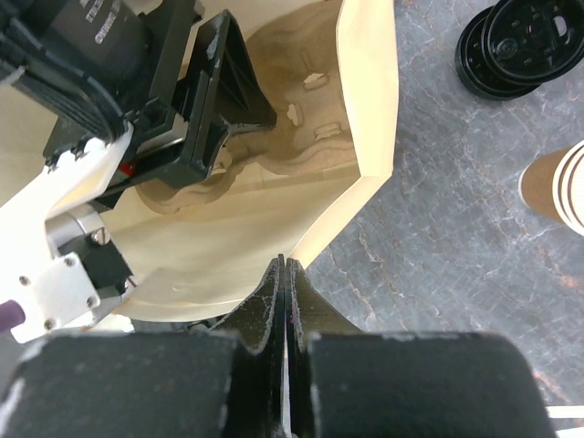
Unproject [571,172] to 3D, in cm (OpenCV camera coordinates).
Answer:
(21.8, -3.7, 27.4)

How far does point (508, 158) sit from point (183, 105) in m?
0.36

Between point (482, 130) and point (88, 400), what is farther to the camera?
point (482, 130)

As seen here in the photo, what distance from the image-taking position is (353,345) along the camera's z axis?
0.03m

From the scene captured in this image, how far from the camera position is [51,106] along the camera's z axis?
0.14 metres

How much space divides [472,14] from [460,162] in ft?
0.51

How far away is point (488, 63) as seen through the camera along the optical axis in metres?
0.34

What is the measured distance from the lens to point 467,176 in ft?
1.27

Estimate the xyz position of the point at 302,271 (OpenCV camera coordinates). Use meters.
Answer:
(0.005, 0.019, 0.133)

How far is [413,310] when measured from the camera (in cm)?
41.1

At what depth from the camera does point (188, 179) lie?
0.15 m

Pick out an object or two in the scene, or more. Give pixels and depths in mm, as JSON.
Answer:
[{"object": "loose lid", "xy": [476, 57], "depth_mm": 344}]

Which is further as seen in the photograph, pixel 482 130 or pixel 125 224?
pixel 482 130

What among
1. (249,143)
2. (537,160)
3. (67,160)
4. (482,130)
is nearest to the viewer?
(67,160)

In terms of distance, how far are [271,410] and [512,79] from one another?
382 mm

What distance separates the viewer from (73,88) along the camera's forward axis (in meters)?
0.13

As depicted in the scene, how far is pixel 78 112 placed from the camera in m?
0.14

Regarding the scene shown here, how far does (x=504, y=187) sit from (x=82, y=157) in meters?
0.40
